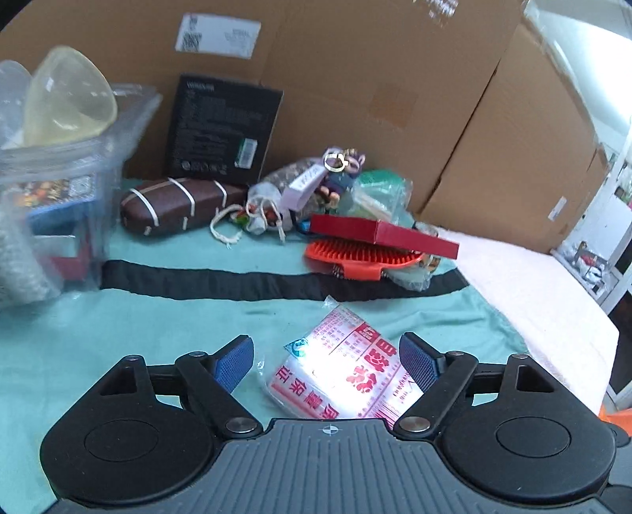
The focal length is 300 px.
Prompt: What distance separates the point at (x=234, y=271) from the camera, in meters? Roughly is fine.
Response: approximately 0.24 m

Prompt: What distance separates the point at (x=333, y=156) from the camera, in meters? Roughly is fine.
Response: approximately 0.31 m

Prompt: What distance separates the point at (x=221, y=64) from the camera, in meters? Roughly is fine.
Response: approximately 0.24 m

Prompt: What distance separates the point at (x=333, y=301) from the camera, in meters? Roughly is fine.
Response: approximately 0.26 m

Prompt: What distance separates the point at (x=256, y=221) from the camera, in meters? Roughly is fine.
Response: approximately 0.28 m

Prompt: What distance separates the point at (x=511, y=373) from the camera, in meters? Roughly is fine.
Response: approximately 0.08 m

